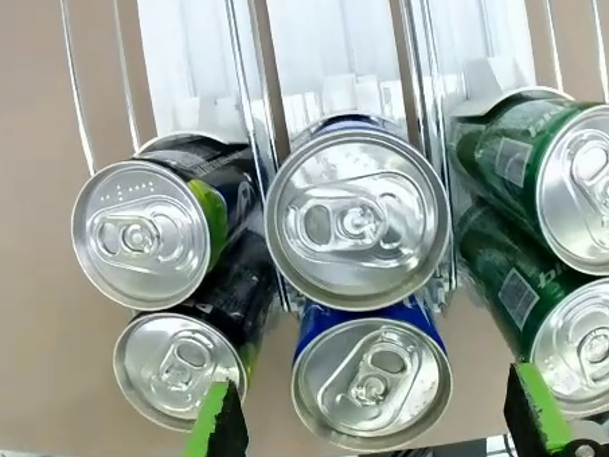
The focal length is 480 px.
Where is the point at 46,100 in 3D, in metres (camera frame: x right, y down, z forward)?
(-0.166, -0.084, 0.276)

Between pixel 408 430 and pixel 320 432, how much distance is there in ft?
0.099

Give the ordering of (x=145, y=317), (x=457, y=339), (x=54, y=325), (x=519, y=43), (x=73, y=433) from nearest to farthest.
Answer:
(x=145, y=317) → (x=519, y=43) → (x=457, y=339) → (x=54, y=325) → (x=73, y=433)

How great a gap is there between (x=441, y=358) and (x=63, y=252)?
0.263 metres

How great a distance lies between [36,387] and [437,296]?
12.44 inches

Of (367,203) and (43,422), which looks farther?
(43,422)

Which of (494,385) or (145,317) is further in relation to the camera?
(494,385)

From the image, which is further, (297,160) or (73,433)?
(73,433)

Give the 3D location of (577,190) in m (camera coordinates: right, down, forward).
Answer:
(0.078, -0.012, 0.124)

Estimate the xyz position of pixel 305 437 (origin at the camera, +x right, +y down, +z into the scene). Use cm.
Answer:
(-0.1, 14.9, 32.5)

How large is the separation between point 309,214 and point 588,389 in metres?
0.113

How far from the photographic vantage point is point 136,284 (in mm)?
161

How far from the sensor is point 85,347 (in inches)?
12.68

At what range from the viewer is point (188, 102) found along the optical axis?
26.3cm

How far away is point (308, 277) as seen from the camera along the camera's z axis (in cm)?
13.8

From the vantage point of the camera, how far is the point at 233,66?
25.6 centimetres

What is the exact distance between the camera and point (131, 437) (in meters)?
0.342

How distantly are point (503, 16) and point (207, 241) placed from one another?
7.95 inches

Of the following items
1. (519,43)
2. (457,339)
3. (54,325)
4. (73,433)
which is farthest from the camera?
(73,433)

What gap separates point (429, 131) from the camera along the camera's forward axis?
25.4cm

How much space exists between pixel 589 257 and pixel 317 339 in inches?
3.45

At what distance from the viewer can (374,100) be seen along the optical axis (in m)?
0.254

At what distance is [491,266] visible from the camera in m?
0.194
